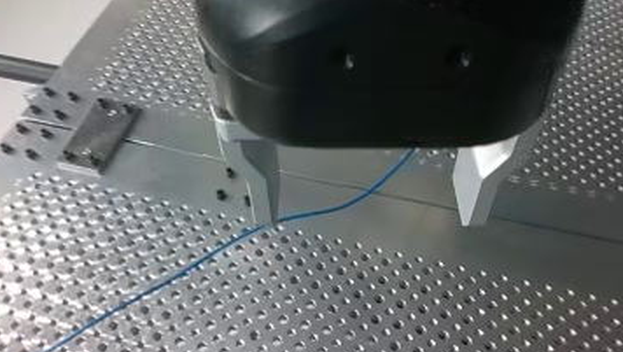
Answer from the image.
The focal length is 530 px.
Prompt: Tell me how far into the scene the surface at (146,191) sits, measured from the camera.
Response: 0.551 m

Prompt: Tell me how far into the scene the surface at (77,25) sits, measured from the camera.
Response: 1.828 m

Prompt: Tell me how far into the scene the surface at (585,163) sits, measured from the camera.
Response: 0.582 m

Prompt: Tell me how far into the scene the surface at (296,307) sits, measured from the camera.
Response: 0.473 m

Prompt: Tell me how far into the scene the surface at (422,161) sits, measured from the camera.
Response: 0.580 m

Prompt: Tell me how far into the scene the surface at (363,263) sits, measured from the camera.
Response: 0.500 m

